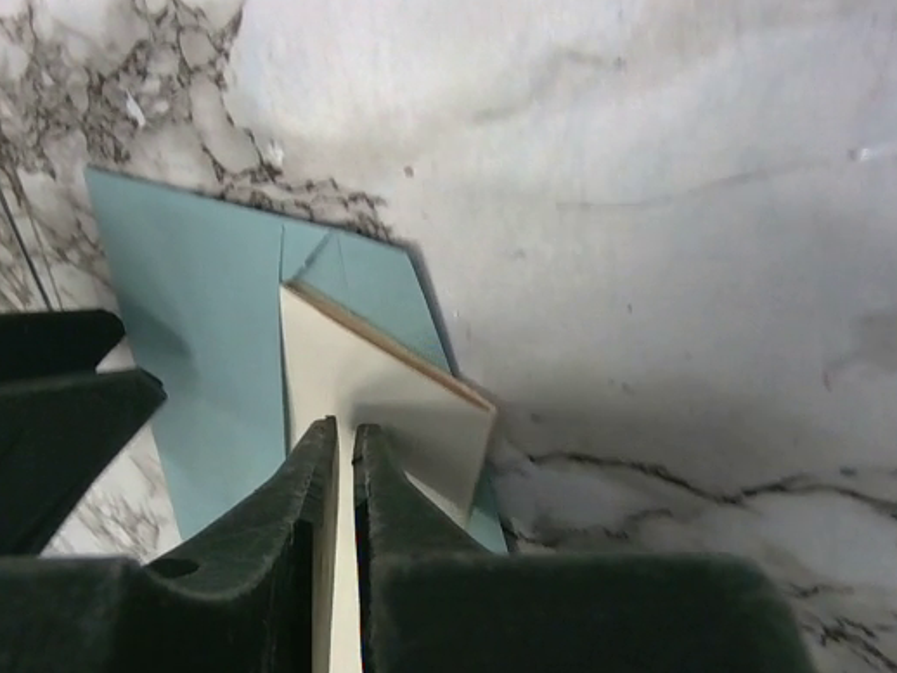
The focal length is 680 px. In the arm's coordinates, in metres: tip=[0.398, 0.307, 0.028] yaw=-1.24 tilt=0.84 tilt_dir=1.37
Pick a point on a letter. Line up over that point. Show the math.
Letter: pixel (395, 383)
Spot straight below the gripper: (377, 420)
Gap right in the image ≈ 0.008 m
Gap up in the image ≈ 0.014 m
Image right, in the arm's axes = (cos(yaw), sin(yaw)) = (cos(-1.24), sin(-1.24)) = (0.325, -0.946)
Image up, in the arm's axes = (-sin(yaw), cos(yaw)) = (0.946, 0.325)
Move = gap right × image right + gap up × image up = 0.008 × (0.325, -0.946) + 0.014 × (0.946, 0.325) = (0.016, -0.003) m
New position = tip + move = (0.398, 0.307) + (0.016, -0.003) = (0.414, 0.304) m
Length of the move = √(0.016² + (-0.003)²) = 0.016 m
Already lined up (within 0.02 m)? 0.016 < 0.02, so yes
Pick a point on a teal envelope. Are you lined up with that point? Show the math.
Teal envelope: pixel (205, 301)
Spot straight below the gripper: (377, 420)
Gap right in the image ≈ -0.063 m
Gap up in the image ≈ 0.012 m
Image right, in the arm's axes = (cos(yaw), sin(yaw)) = (cos(-1.24), sin(-1.24)) = (0.325, -0.946)
Image up, in the arm's axes = (-sin(yaw), cos(yaw)) = (0.946, 0.325)
Move = gap right × image right + gap up × image up = -0.063 × (0.325, -0.946) + 0.012 × (0.946, 0.325) = (-0.009, 0.063) m
New position = tip + move = (0.398, 0.307) + (-0.009, 0.063) = (0.389, 0.370) m
Length of the move = √((-0.009)² + 0.063²) = 0.064 m
Lined up (within 0.02 m)? 0.064 ≥ 0.02, so no
